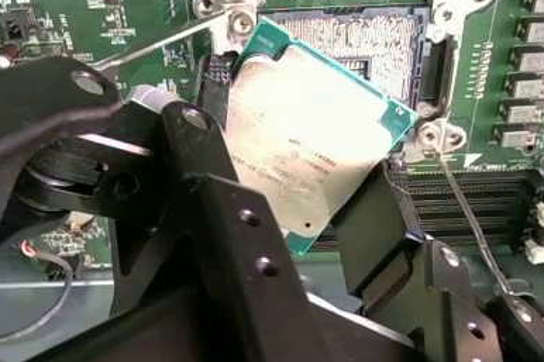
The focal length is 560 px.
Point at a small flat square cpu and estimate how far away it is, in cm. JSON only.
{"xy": [313, 124], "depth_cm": 14.1}
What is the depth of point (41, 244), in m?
0.249
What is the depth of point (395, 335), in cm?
10.1
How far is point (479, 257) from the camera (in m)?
0.256
